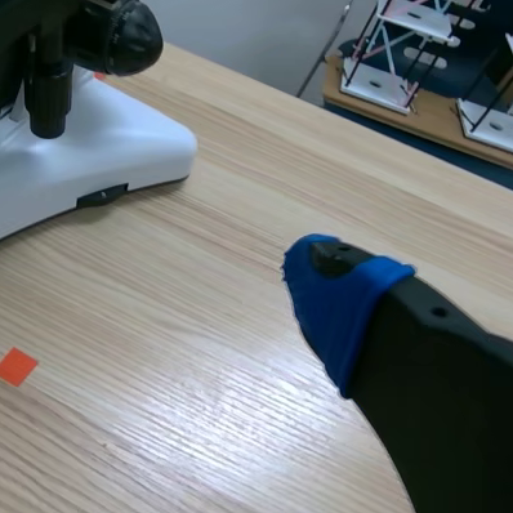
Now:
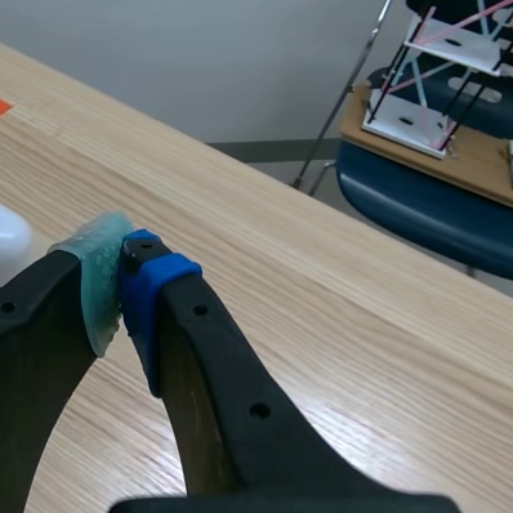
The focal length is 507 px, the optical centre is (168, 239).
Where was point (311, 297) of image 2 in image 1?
[374, 187]
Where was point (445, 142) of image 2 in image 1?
[409, 100]
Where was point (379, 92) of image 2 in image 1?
[352, 59]
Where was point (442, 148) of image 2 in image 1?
[407, 106]
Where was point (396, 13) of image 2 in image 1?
out of view
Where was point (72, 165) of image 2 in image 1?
[184, 102]
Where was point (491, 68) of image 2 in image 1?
[447, 36]
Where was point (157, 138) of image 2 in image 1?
[237, 83]
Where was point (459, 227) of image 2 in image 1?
hidden
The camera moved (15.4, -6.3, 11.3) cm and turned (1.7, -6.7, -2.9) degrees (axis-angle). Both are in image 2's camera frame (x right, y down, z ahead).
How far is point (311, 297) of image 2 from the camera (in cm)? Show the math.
Same point in image 1: (374, 187)
Lens distortion: small
Corrected for the turn = (374, 187) rotated by (-1.7, 6.7, 2.9) degrees = (448, 212)
Shift in x = 448 − 311 = 137 px
Pixels from centre = 448 − 168 = 280 px
Depth = (focal length × move right − pixels from centre × move ahead) ÷ shift = (507 × 15.4 − 280 × 11.3) ÷ 137 = (7807.8 − 3164) ÷ 137 = 4643.8 ÷ 137 = 33.9 cm
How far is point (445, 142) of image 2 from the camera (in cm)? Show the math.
Same point in image 1: (409, 100)
Lens distortion: small
Corrected for the turn = (409, 100) rotated by (-1.7, 6.7, 2.9) degrees = (491, 122)
Shift in x = 491 − 445 = 46 px
Pixels from centre = 491 − 168 = 323 px
Depth = (focal length × move right − pixels from centre × move ahead) ÷ shift = (507 × 15.4 − 323 × 11.3) ÷ 46 = (7807.8 − 3649.9) ÷ 46 = 4157.9 ÷ 46 = 90.4 cm
